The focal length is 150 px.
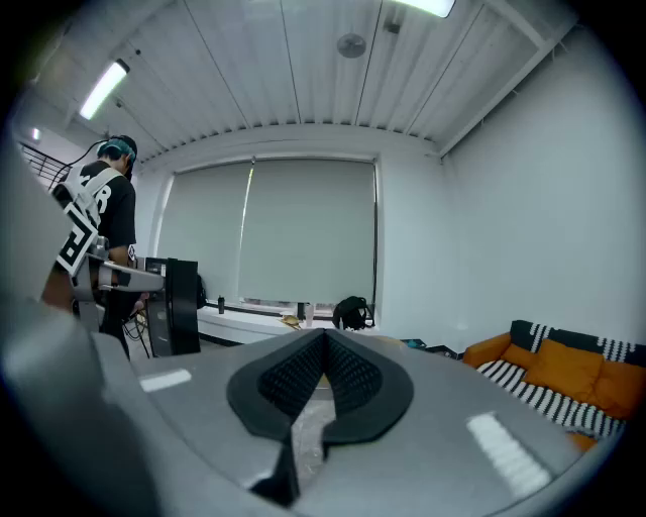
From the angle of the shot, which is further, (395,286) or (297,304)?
(297,304)

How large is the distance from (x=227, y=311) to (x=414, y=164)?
3154 mm

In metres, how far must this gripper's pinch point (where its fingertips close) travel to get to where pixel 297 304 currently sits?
1.836

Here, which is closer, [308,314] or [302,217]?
[308,314]

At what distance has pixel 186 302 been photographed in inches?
45.92

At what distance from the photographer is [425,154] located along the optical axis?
1.671 meters

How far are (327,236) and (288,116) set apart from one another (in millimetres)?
1615

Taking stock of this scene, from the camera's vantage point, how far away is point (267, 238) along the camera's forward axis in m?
1.808

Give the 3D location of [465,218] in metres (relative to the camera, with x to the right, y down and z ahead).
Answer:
(1.681, -0.457, 1.424)

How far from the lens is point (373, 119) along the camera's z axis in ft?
4.814

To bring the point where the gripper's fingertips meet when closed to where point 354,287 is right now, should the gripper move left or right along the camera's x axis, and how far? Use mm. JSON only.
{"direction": "right", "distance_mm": 357}

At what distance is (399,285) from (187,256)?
2.893m

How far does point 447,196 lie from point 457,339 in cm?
183.7

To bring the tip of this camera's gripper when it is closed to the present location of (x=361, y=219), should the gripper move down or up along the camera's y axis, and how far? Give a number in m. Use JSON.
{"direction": "up", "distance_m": 0.515}

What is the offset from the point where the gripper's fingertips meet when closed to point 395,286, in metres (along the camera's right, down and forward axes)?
(0.765, 0.272, 1.463)

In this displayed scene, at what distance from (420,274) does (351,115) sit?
2.066 m

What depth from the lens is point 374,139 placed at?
161.5 cm

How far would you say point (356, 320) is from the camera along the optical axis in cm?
152.8

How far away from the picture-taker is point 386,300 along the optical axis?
1562 mm

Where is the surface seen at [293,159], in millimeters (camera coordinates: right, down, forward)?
(-447, -1338, 1860)

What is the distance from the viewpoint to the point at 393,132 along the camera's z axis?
161.2 cm

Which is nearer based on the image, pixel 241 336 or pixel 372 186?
pixel 241 336

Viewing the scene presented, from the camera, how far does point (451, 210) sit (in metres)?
1.628

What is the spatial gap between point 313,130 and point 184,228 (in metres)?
2.335

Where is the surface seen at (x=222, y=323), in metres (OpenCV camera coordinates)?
(-1.251, 0.813, 1.555)
